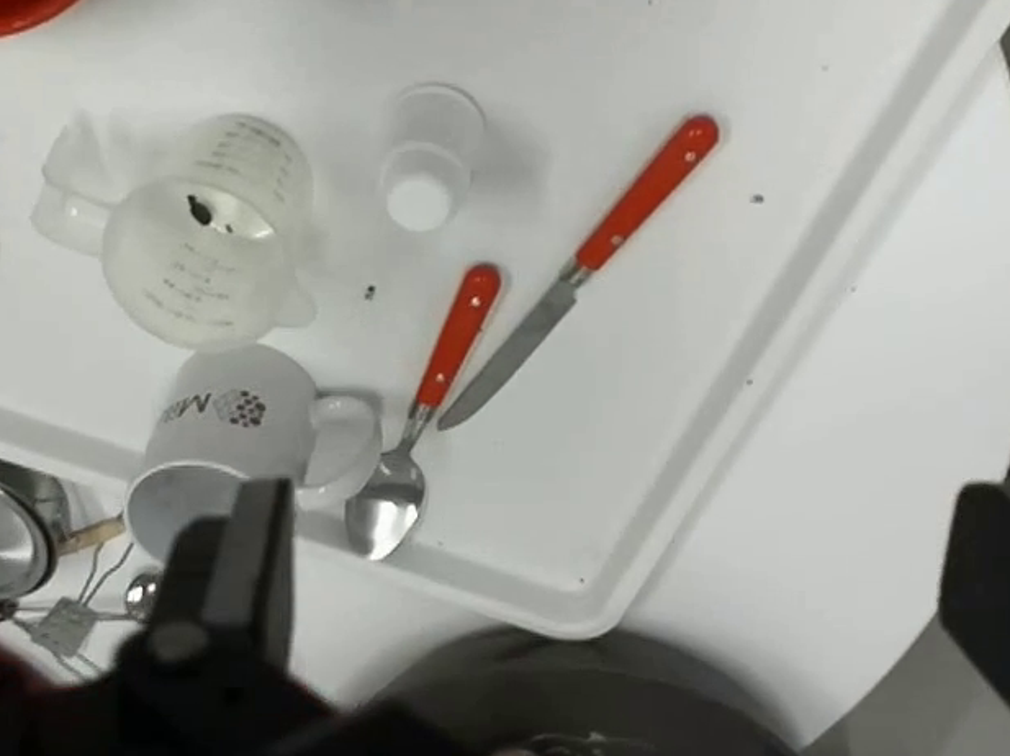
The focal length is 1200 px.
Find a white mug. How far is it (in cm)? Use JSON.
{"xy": [244, 424], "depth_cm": 60.2}
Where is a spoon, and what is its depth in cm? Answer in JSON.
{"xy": [382, 511], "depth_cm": 67.3}
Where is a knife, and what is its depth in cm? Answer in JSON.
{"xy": [694, 138], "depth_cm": 52.2}
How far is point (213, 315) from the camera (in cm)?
50.9
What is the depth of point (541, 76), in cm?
52.5
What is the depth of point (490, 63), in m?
0.52
